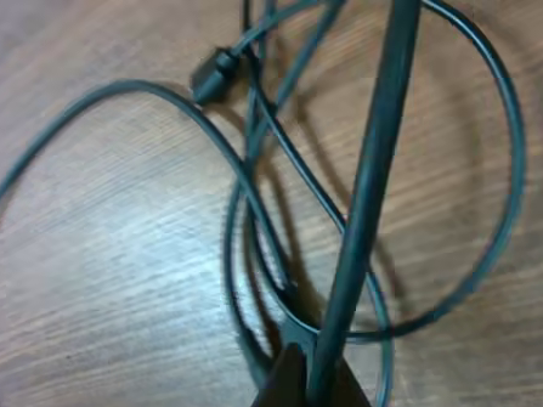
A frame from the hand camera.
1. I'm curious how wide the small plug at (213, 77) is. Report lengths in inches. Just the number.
0.6
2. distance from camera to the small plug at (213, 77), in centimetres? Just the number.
14.5
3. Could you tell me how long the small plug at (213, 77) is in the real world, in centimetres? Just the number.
2.4
